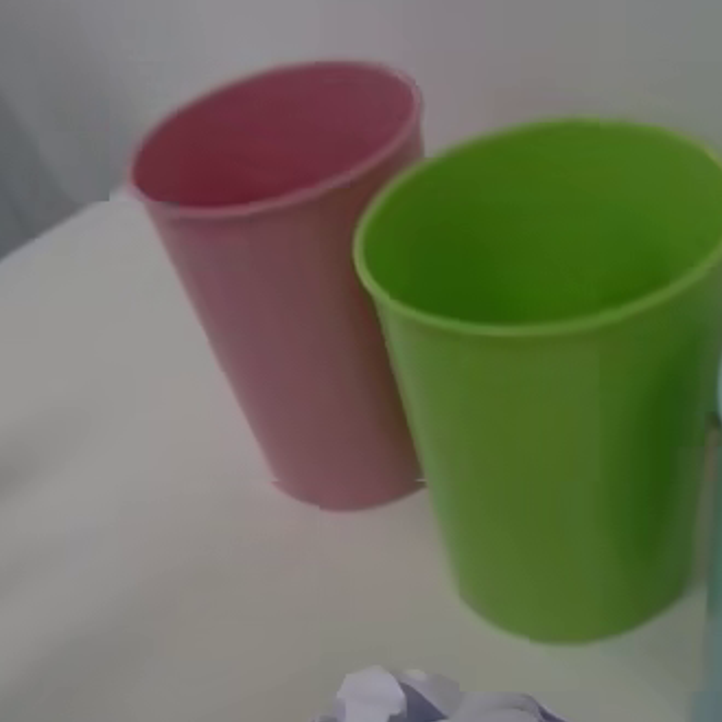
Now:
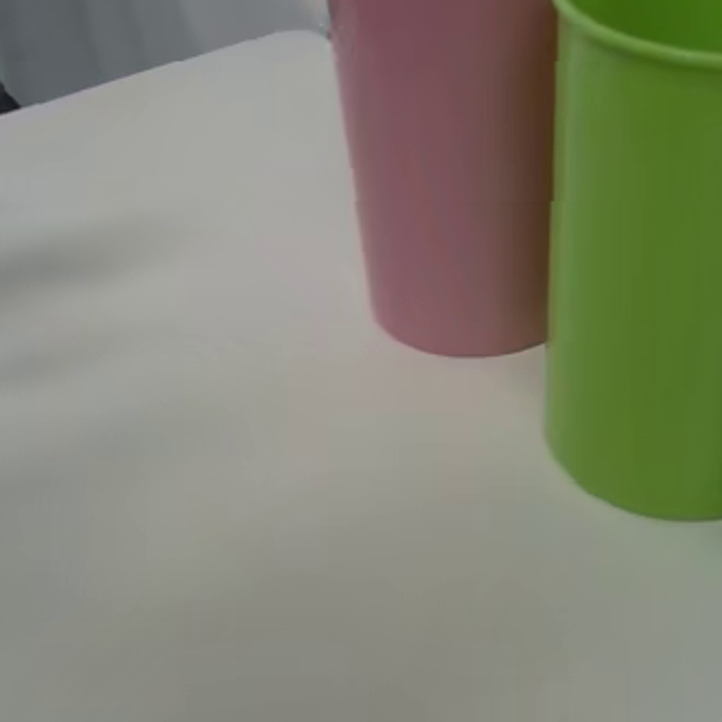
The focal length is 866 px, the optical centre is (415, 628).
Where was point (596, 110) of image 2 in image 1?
[419, 356]
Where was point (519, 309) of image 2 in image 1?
[403, 458]
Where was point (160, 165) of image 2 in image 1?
[43, 352]
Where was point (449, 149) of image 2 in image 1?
[304, 352]
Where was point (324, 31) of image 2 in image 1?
hidden
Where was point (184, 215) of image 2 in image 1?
[76, 404]
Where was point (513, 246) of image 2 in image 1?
[383, 412]
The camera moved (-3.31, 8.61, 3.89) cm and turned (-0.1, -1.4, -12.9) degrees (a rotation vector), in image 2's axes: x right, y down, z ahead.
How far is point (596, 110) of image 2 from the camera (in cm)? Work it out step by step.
Same point in image 1: (419, 356)
Lens distortion: too large to triangulate
Estimated depth ≈ 32.4 cm
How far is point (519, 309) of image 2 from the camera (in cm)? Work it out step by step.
Same point in image 1: (403, 458)
Lens distortion: small
Without the rotation = (403, 458) rotated by (0.1, 1.4, 12.9) degrees = (462, 460)
Shift in y = 460 − 309 = 151 px
Pixels from centre = 460 − 628 = -168 px
Depth = (focal length × move down − pixels from centre × move ahead) / shift = (866 × 8.61 − (-168) × 3.89) / 151 = (7456.26 − (-653.52)) / 151 = 8109.78 / 151 = 53.7 cm
